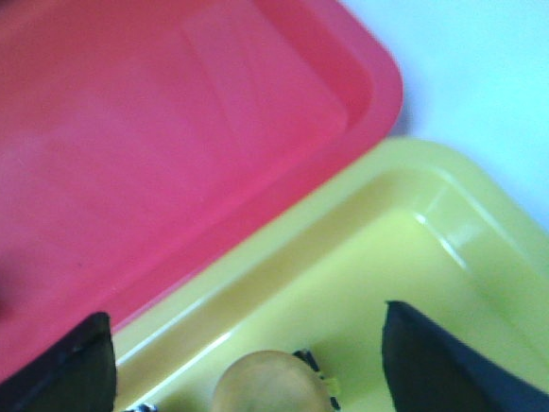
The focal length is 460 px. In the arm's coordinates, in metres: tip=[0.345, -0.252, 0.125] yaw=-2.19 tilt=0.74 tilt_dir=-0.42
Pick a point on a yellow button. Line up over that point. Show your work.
Yellow button: at (270, 402)
Spot straight below the gripper: (276, 355)
Gap right in the image ≈ -0.003 m
Gap up in the image ≈ -0.013 m
Image right, in the arm's axes = (cos(yaw), sin(yaw)) = (cos(-2.19), sin(-2.19)) = (-0.580, -0.814)
Image up, in the arm's axes = (-sin(yaw), cos(yaw)) = (0.814, -0.580)
Move = gap right * image right + gap up * image up = -0.003 * (-0.580, -0.814) + (-0.013) * (0.814, -0.580) = (-0.009, 0.010) m
Target = tip + move = (0.345, -0.252) + (-0.009, 0.010) = (0.336, -0.242) m
Distance to move = sqrt((-0.009)^2 + 0.010^2) = 0.013 m
Already lined up (within 0.02 m)? 0.013 < 0.02, so yes
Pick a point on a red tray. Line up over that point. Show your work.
Red tray: at (134, 142)
Spot straight below the gripper: (276, 355)
Gap right in the image ≈ -0.087 m
Gap up in the image ≈ 0.127 m
Image right, in the arm's axes = (cos(yaw), sin(yaw)) = (cos(-2.19), sin(-2.19)) = (-0.580, -0.814)
Image up, in the arm's axes = (-sin(yaw), cos(yaw)) = (0.814, -0.580)
Move = gap right * image right + gap up * image up = -0.087 * (-0.580, -0.814) + 0.127 * (0.814, -0.580) = (0.154, -0.003) m
Target = tip + move = (0.345, -0.252) + (0.154, -0.003) = (0.499, -0.255) m
Distance to move = sqrt(0.154^2 + (-0.003)^2) = 0.154 m
Already lined up (within 0.02 m)? 0.154 >= 0.02, so no
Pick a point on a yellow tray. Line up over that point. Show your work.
Yellow tray: at (436, 237)
Spot straight below the gripper: (276, 355)
Gap right in the image ≈ 0.068 m
Gap up in the image ≈ 0.057 m
Image right, in the arm's axes = (cos(yaw), sin(yaw)) = (cos(-2.19), sin(-2.19)) = (-0.580, -0.814)
Image up, in the arm's axes = (-sin(yaw), cos(yaw)) = (0.814, -0.580)
Move = gap right * image right + gap up * image up = 0.068 * (-0.580, -0.814) + 0.057 * (0.814, -0.580) = (0.007, -0.088) m
Target = tip + move = (0.345, -0.252) + (0.007, -0.088) = (0.352, -0.340) m
Distance to move = sqrt(0.007^2 + (-0.088)^2) = 0.088 m
Already lined up (within 0.02 m)? 0.088 >= 0.02, so no
